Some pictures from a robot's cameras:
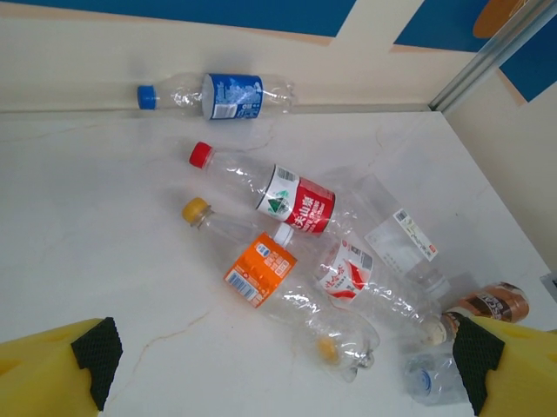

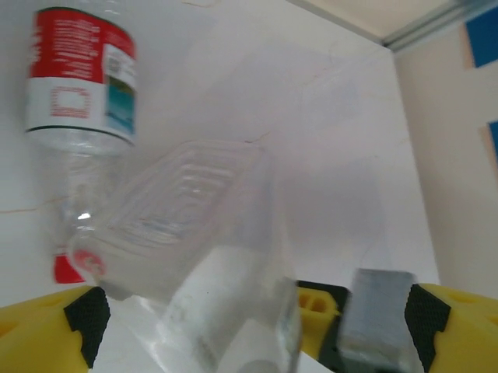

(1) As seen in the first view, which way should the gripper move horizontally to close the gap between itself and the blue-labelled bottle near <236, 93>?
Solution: Left
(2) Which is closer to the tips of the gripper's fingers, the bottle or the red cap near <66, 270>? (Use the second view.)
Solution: The red cap
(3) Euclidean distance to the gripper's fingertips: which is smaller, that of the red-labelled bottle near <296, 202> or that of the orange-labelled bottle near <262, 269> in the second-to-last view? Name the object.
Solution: The orange-labelled bottle
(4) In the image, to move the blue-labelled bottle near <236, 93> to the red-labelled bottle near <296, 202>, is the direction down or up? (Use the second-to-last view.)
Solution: Down
